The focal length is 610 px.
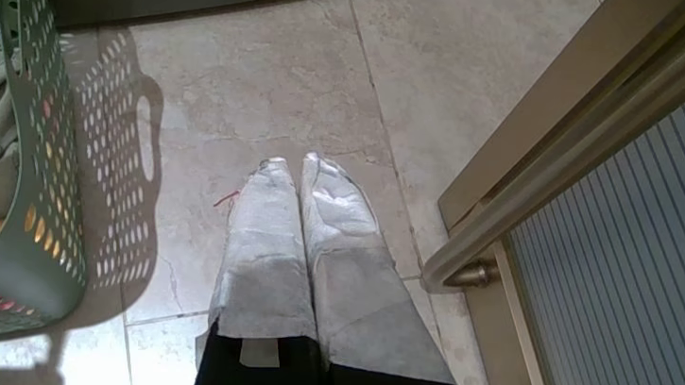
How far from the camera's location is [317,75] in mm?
765

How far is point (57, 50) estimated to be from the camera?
56.6 centimetres

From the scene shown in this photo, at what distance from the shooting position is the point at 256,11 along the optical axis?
2.577 feet

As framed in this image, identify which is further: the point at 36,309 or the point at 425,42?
the point at 425,42

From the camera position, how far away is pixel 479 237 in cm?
49.0

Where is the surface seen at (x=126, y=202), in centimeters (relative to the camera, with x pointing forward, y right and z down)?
(66.7, -24.8, 1.1)

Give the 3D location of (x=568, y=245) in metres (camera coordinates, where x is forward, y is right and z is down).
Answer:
(0.504, 0.172, 0.042)

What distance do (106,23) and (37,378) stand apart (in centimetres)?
44.4

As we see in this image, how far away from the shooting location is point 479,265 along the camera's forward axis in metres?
0.617

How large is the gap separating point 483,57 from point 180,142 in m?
0.397

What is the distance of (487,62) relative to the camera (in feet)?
2.645

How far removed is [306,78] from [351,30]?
0.304 ft

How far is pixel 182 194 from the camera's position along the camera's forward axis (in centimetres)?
68.1

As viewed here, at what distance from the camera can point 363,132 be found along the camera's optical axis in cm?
74.6

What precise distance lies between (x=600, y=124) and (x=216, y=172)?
0.457 m

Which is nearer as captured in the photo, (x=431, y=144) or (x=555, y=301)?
(x=555, y=301)

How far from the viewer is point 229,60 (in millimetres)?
754

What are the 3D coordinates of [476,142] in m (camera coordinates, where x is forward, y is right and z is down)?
(0.764, 0.156, -0.059)

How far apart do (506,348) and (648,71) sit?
1.229 feet

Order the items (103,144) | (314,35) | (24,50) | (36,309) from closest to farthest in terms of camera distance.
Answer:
(24,50), (36,309), (103,144), (314,35)

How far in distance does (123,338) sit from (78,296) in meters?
0.068

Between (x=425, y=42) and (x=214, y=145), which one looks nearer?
(x=214, y=145)

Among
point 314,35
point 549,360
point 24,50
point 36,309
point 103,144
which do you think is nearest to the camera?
point 24,50
